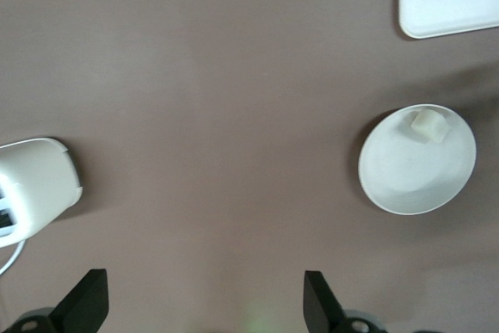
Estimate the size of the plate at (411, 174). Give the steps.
Actual span ≈ 20.0 cm
Edges: (374, 203), (460, 117)
Span in pixels = √((460 − 374)² + (203 − 117)²) = 122 px
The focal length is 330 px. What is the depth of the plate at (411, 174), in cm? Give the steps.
Depth = focal length × actual span / span in pixels = 330 × 20.0 / 122 = 54.1 cm
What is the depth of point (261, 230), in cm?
63.8
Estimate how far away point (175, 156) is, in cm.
59.9
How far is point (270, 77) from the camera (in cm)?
55.8
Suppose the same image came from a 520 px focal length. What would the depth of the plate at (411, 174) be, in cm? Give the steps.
Depth = focal length × actual span / span in pixels = 520 × 20.0 / 122 = 85.2 cm
